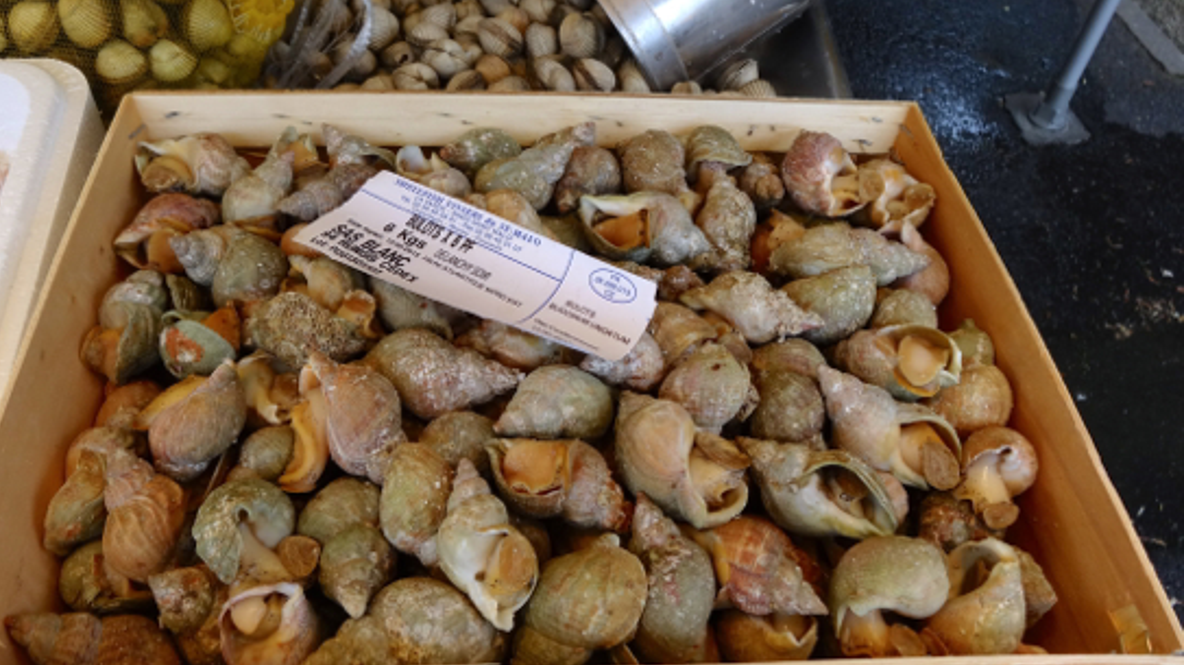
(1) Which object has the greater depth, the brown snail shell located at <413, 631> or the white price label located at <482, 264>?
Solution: the white price label
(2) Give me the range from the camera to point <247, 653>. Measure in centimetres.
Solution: 43.9 cm
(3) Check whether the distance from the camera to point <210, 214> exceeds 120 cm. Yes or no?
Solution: no
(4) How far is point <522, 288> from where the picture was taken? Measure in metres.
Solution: 0.499 m
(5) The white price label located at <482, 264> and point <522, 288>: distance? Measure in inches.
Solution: 0.9 in
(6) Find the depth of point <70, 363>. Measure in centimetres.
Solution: 53.0 cm
